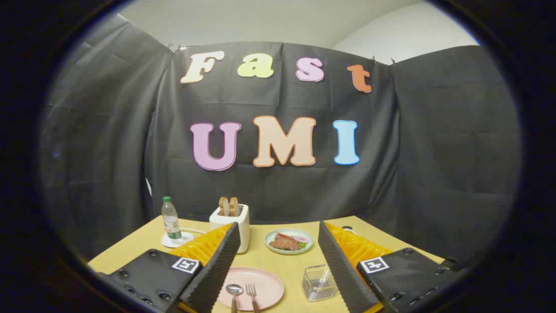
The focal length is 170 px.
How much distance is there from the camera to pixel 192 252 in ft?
0.259

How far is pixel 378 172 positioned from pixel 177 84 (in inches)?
60.30

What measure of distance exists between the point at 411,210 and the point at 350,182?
1.643 feet

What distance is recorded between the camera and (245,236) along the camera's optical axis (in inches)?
21.05

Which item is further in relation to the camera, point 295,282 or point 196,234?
point 196,234

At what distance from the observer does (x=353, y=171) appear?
941mm

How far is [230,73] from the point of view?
3.052 ft

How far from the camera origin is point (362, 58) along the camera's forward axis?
1021 mm

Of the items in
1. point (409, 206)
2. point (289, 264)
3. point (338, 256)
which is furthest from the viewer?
point (409, 206)

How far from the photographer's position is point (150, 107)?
845 millimetres

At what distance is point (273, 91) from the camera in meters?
0.941

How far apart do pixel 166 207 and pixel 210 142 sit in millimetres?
513

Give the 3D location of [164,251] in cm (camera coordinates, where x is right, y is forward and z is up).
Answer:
(-44.8, 41.4, -41.4)

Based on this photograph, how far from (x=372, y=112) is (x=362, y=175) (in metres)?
0.515

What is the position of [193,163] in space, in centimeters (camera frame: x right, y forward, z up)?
(-49.0, 87.7, -4.7)

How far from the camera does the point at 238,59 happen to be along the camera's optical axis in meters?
0.940

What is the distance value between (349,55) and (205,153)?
1365 millimetres

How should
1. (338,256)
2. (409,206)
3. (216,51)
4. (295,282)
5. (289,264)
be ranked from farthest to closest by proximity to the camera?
(216,51)
(409,206)
(289,264)
(295,282)
(338,256)

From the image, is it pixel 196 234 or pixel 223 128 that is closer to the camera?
pixel 196 234

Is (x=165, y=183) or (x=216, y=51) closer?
(x=165, y=183)

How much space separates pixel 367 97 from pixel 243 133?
0.899 m

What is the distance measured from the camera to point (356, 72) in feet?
3.293

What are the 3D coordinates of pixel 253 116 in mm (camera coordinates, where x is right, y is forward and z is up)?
(-142, 923, 262)
